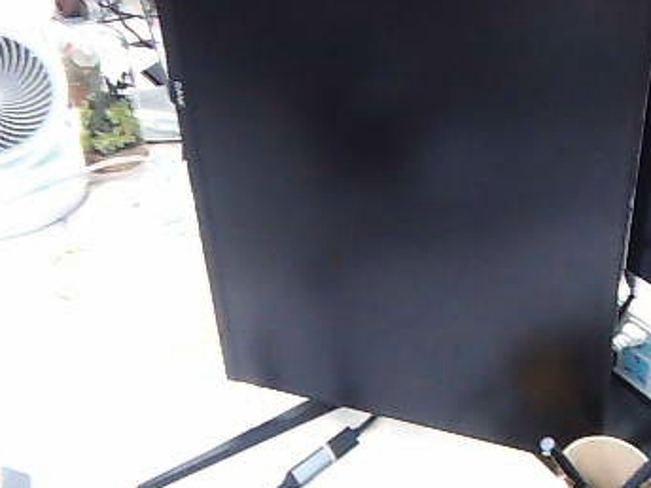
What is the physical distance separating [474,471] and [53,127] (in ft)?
2.333

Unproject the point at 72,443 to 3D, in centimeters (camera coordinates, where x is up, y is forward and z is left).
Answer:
(-19.2, 88.5, 24.2)

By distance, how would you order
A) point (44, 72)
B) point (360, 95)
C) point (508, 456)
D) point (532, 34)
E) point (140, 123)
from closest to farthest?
point (532, 34), point (360, 95), point (508, 456), point (44, 72), point (140, 123)

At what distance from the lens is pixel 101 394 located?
941 millimetres

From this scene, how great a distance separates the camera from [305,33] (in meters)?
0.610

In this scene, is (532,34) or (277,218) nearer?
(532,34)

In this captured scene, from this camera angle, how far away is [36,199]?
3.922 ft

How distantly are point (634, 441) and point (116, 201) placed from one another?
0.786 metres

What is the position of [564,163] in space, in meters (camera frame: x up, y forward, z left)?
(0.055, 0.574, -0.164)

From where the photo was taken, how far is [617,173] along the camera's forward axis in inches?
22.10

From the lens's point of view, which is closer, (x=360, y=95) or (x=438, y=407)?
(x=360, y=95)

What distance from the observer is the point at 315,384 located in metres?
0.834

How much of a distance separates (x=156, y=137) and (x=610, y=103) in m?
0.979

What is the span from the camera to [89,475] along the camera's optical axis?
85.1 cm

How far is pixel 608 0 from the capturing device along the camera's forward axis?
49.7 cm

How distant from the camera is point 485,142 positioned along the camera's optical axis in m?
0.593

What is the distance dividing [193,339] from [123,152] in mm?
485

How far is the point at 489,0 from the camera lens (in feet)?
1.744

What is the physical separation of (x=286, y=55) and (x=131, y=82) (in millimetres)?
868

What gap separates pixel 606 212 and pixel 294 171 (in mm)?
249

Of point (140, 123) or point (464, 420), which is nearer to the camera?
point (464, 420)

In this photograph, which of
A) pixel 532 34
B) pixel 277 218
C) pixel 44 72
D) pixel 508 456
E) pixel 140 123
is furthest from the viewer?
pixel 140 123

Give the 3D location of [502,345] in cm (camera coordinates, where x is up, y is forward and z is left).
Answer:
(-8.3, 69.8, -14.4)
